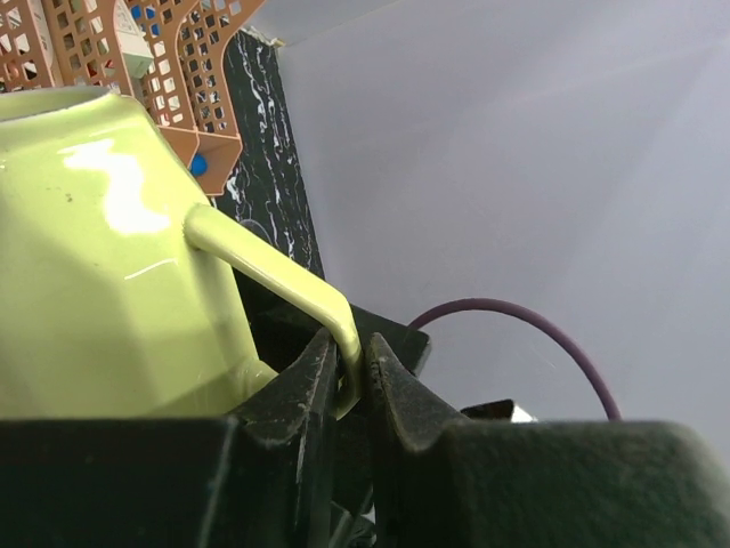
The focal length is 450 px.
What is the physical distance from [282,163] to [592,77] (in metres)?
0.552

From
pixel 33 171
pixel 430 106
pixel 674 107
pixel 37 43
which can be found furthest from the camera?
pixel 430 106

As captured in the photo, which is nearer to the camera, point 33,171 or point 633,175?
point 33,171

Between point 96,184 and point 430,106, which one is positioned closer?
point 96,184

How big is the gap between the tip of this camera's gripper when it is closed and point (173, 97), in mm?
475

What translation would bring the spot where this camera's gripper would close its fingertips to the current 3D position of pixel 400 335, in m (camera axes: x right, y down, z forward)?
(0.022, 0.008, 0.059)

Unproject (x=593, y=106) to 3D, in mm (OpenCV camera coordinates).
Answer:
(392, -281, 732)

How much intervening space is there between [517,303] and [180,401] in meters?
0.785

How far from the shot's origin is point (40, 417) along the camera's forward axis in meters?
0.101

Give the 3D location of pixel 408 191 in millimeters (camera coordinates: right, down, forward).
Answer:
(102, -167, 876)

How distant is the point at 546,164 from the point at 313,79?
497 millimetres

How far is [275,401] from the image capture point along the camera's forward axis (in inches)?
3.24

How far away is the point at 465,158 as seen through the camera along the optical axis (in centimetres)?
82.8

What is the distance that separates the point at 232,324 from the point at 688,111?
0.821 meters

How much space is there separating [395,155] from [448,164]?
10.8cm

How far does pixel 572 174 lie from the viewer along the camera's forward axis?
758mm

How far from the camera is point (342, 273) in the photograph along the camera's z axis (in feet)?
3.109

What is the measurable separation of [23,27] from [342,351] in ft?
1.341

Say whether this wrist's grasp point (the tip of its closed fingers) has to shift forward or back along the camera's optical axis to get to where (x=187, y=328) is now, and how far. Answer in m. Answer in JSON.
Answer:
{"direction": "back", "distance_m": 0.040}

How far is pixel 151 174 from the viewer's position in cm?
10.1

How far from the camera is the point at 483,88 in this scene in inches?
31.65

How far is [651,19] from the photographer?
68.4 centimetres

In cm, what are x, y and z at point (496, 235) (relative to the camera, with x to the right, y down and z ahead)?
(25.8, -7.6, 82.3)

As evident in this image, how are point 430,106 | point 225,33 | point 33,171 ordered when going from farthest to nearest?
point 430,106 > point 225,33 > point 33,171

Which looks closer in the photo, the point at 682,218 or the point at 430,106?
the point at 682,218

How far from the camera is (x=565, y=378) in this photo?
804mm

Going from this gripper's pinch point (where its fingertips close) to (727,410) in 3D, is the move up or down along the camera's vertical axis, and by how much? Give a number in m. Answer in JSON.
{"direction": "down", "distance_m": 0.195}
